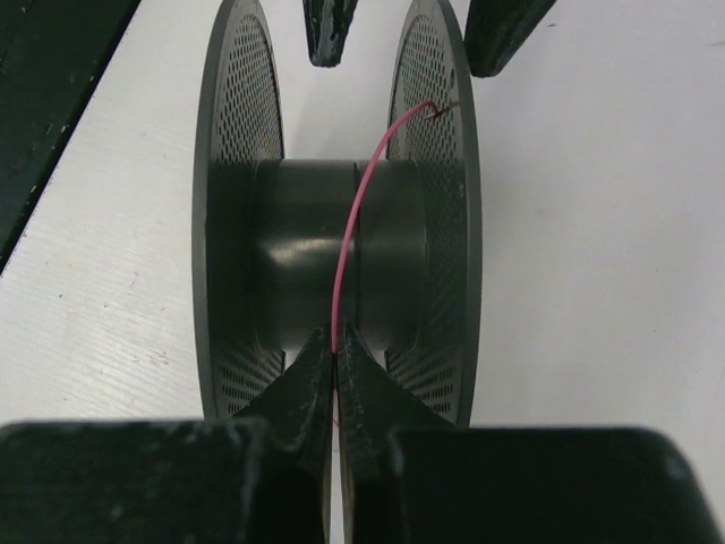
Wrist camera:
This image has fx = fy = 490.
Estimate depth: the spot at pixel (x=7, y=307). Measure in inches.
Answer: I'd estimate 11.5 in.
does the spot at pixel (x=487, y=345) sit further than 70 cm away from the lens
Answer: no
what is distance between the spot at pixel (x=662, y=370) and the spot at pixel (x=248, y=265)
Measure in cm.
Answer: That's roughly 27.8 cm.
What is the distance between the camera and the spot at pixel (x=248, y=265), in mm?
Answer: That's 151 mm.
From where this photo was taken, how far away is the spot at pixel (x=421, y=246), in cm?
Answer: Approximately 14.8 cm.
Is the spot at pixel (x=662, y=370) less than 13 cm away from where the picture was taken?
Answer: no
